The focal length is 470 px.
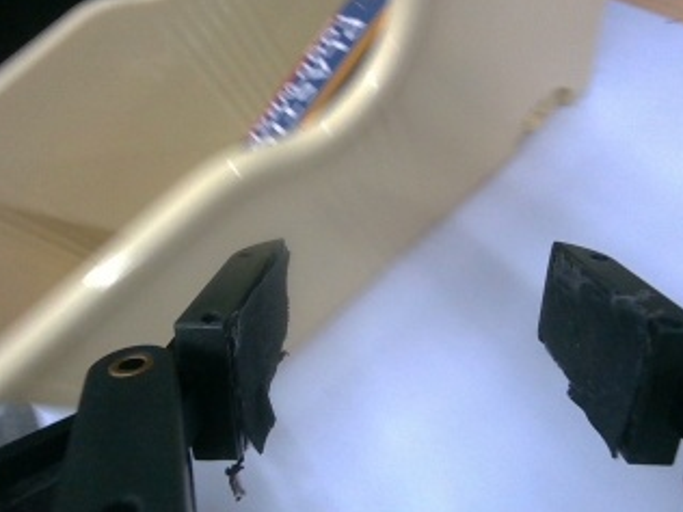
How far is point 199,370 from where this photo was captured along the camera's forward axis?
71 mm

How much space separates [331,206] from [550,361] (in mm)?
139

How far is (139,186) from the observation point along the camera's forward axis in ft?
1.131

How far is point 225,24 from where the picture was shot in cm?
31.2

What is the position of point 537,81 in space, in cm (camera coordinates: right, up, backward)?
(10.8, 9.7, -25.1)

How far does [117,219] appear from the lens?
34.9 centimetres

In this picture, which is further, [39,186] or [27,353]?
[39,186]

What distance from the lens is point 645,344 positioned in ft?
0.216

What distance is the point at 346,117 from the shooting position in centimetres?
17.9

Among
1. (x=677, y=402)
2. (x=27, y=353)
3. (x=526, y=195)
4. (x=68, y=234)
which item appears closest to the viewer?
(x=677, y=402)

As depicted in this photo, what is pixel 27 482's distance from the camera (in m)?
0.065

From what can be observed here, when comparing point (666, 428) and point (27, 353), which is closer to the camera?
point (666, 428)

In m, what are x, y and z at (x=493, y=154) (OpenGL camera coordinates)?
(0.091, 0.061, -0.275)

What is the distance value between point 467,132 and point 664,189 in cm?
11.7

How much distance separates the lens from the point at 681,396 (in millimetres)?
66

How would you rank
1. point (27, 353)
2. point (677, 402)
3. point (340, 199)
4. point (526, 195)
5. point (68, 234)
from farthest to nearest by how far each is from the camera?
point (68, 234) → point (526, 195) → point (340, 199) → point (27, 353) → point (677, 402)

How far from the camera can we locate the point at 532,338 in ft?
0.808

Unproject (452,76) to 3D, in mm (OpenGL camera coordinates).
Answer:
(50, 81, -208)

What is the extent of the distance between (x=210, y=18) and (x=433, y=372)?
0.261 m

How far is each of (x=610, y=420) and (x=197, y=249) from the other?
15.0 centimetres

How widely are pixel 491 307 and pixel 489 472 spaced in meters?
0.085

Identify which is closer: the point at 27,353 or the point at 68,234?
the point at 27,353

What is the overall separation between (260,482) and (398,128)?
8.30 inches
